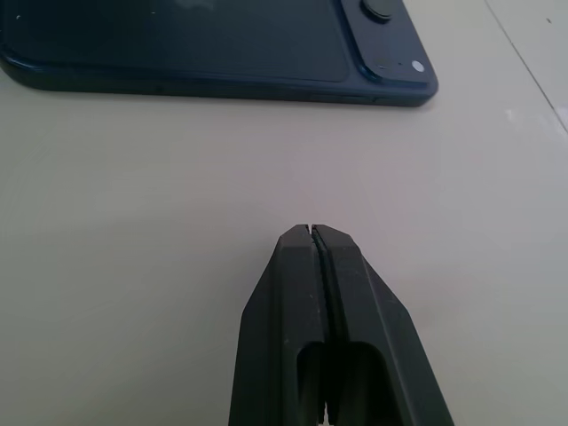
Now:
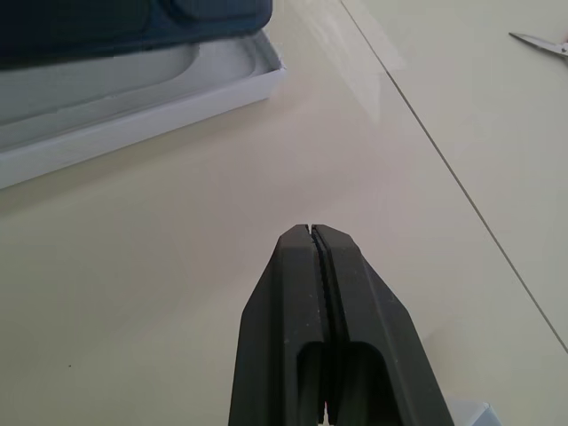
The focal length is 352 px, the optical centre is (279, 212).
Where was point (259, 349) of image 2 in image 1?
on the gripper
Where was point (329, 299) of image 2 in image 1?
on the gripper
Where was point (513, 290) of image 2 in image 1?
out of view
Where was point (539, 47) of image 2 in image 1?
out of view
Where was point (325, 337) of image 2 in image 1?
on the gripper
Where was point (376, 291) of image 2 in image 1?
on the gripper
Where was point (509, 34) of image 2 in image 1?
out of view
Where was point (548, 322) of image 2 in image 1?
out of view
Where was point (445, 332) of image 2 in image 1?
out of view
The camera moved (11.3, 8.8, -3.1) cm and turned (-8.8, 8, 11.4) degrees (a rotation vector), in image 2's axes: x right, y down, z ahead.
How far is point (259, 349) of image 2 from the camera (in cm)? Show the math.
Match in image 1: it moves with the camera, so can't triangulate
Depth by eye ≈ 6.0 cm
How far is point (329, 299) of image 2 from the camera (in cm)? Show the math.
Match in image 1: it moves with the camera, so can't triangulate
Depth by eye ≈ 6.7 cm
